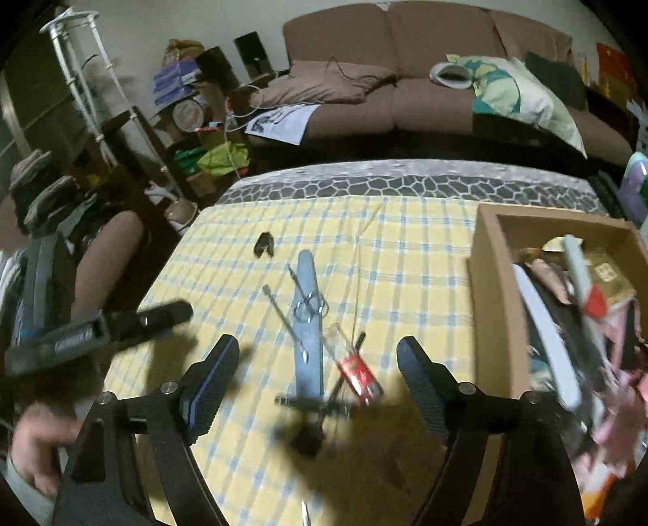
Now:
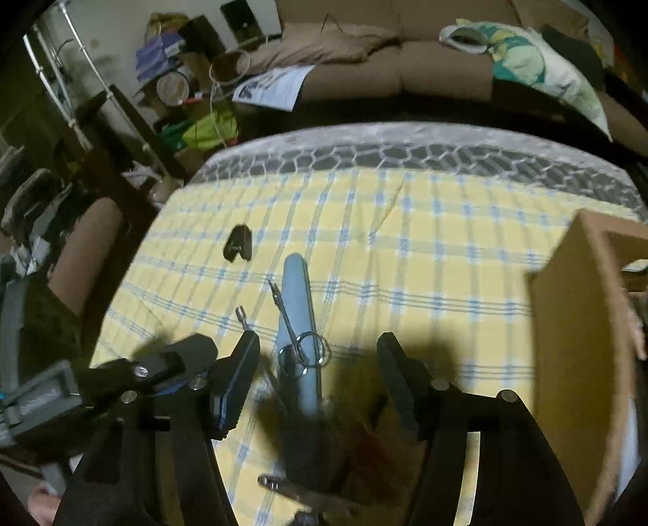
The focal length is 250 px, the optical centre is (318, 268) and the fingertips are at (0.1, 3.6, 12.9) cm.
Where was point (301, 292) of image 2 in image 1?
[309, 273]
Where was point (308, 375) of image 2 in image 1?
[314, 320]
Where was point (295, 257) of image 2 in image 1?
[305, 252]
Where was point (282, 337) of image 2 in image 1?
[297, 298]
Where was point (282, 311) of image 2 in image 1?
[297, 284]
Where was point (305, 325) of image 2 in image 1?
[312, 290]
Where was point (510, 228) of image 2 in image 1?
[456, 231]
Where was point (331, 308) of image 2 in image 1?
[328, 282]
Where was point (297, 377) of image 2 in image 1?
[306, 321]
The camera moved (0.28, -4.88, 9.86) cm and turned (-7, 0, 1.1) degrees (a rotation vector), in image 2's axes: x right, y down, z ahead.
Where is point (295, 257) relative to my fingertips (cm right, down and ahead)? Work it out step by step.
Same point in image 1: (305, 252)
Lens distortion: small
Corrected for the turn = (305, 252) rotated by (7, 0, -1.1) degrees = (304, 221)
Shift in y = 221 - 257 = -36 px
Pixels from centre = 221 - 268 = -47 px
Depth = (focal length * move down - pixels from centre * move ahead) / shift = (250 * (-4.88) - (-47) * 9.86) / (-36) = (-1220 - (-463.42)) / (-36) = -756.58 / (-36) = 21.0 cm
Right of the camera = (x - centre x) * depth / focal length = (295 - 318) * 21.0 / 250 = -1.9 cm
Down from the camera = (y - centre y) * depth / focal length = (257 - 268) * 21.0 / 250 = -0.9 cm
Offset = (right, down, depth) - fingertips = (-1.9, -0.9, 21.0) - (0.1, 3.6, 12.9) = (-2.0, -4.5, 8.1) cm
Would closing now pinch that exact spot? no
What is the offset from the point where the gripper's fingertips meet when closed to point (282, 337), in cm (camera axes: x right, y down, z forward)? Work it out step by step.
Same point in image 1: (297, 298)
Lens distortion: small
Corrected for the turn = (297, 298) rotated by (7, 0, -1.1) degrees = (297, 268)
Shift in y = 268 - 337 = -69 px
Pixels from centre = 268 - 268 = 0 px
Depth = (focal length * move down - pixels from centre * move ahead) / shift = (250 * (-4.88) - 0 * 9.86) / (-69) = (-1220 - 0) / (-69) = -1220 / (-69) = 17.7 cm
Right of the camera: about -2.6 cm
Down from the camera: about 5.1 cm
Offset = (right, down, depth) - fingertips = (-2.6, 5.1, 17.7) - (0.1, 3.6, 12.9) = (-2.7, 1.5, 4.8) cm
Would closing now pinch that exact spot? no
